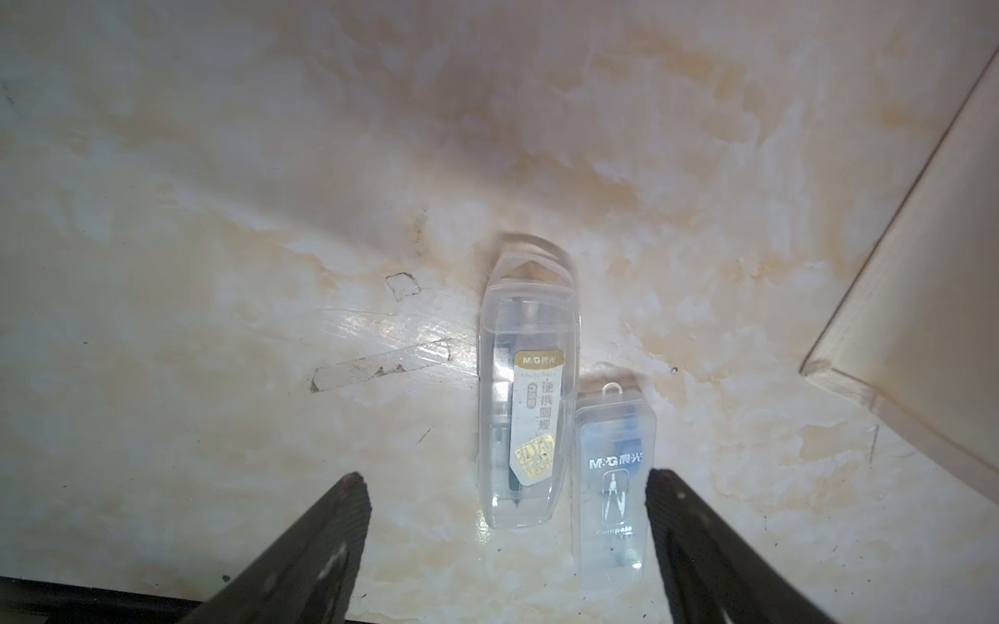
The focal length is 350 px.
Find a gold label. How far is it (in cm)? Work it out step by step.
Pixel: (527, 416)
Edges: (511, 415), (557, 419)
Span in pixels = √((557 - 511)² + (419 - 415)²) = 46 px
Physical span ≈ 2.2 cm
Distance from the camera = focal length × physical span / span in pixels = 350 × 2.2 / 46 = 16.7 cm
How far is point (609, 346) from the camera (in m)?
0.17
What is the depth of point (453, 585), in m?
0.23
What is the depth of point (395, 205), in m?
0.14
